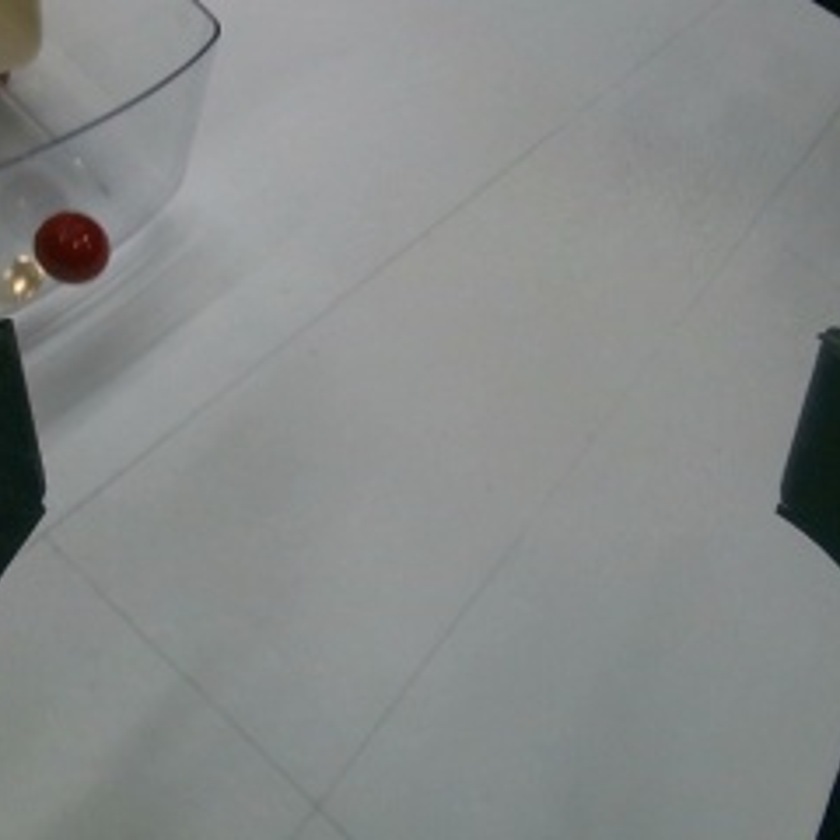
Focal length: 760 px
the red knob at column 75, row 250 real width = 1.6 cm.
